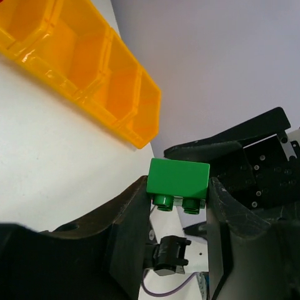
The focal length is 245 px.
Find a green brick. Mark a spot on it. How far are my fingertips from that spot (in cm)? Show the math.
Where the fingertips would meet: pixel (175, 181), depth ~ 14.9 cm
Green brick: pixel (178, 178), depth ~ 12.6 cm
Ahead = object depth - fingertip depth = 12.6 - 14.9 = -2.3 cm
Right of the fingertips ~ 0.2 cm
Down from the fingertips ~ -0.4 cm
Distance = sqrt(ahead**2 + right**2 + down**2) = sqrt((-2.3)**2 + 0.2**2 + (-0.4)**2) = 2.3 cm
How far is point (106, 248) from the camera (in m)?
0.07
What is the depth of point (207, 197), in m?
0.12
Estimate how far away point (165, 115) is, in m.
0.79
